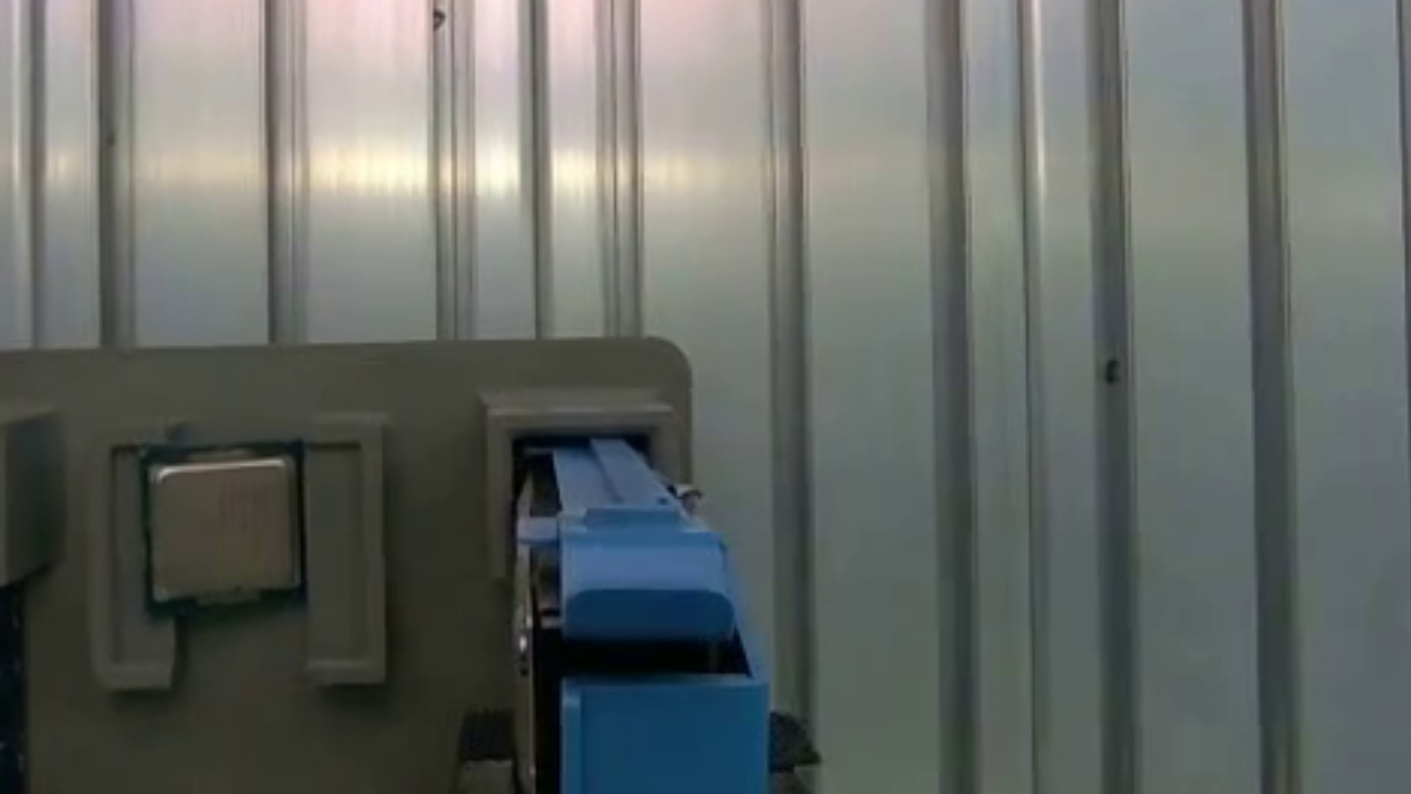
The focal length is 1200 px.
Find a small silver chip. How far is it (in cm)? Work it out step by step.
Pixel: (224, 515)
Edge pixels: (152, 531), (296, 525)
Span in pixels = √((296 - 152)² + (531 - 525)²) = 144 px
Real span ≈ 3.1 cm
Depth = focal length · real span / span in pixels = 1200 · 3.1 / 144 = 25.8 cm
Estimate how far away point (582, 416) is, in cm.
24.4
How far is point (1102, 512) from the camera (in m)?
0.292
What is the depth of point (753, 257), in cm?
28.8
